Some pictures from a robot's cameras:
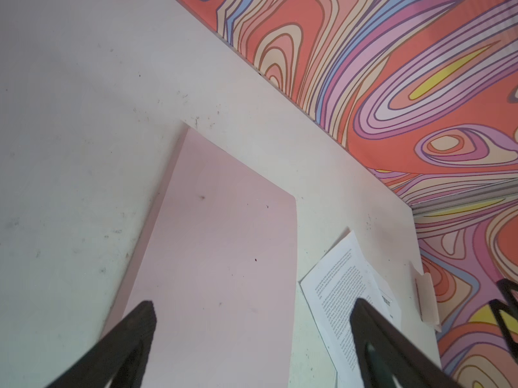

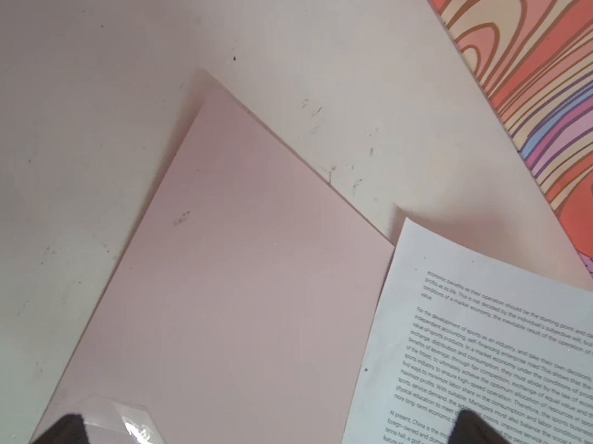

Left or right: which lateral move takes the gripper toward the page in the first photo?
Right
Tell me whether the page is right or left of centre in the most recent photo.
Right
